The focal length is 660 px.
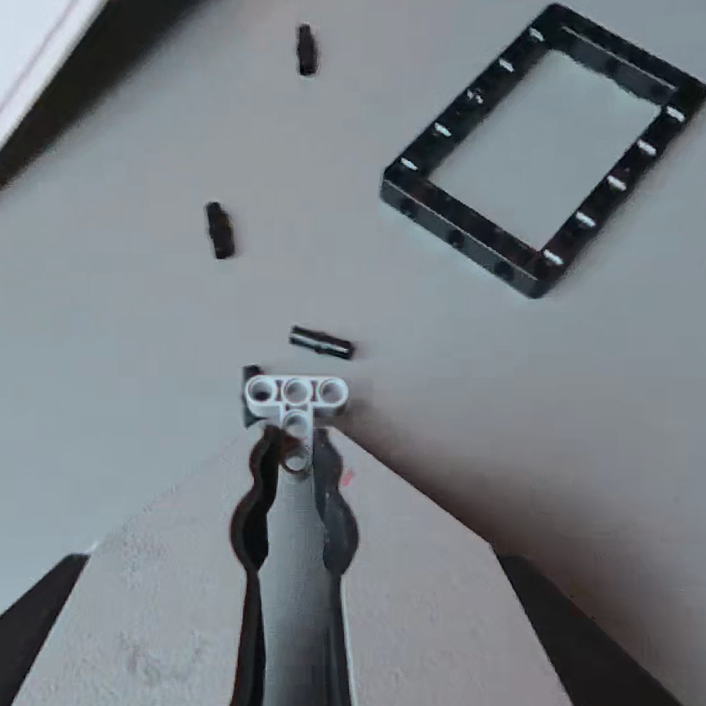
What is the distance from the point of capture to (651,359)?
18.4cm

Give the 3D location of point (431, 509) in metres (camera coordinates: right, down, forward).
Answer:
(0.012, 0.026, 0.103)

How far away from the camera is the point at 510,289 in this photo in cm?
19.2

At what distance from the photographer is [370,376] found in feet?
0.575

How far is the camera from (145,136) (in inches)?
8.24

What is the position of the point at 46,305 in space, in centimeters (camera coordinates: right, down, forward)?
(-8.3, -1.1, 17.9)

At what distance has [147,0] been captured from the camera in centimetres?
23.7

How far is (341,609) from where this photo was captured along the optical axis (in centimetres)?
8.2

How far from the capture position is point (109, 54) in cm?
22.4

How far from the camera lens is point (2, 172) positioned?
0.199 m

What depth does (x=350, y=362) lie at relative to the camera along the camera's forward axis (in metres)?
0.177
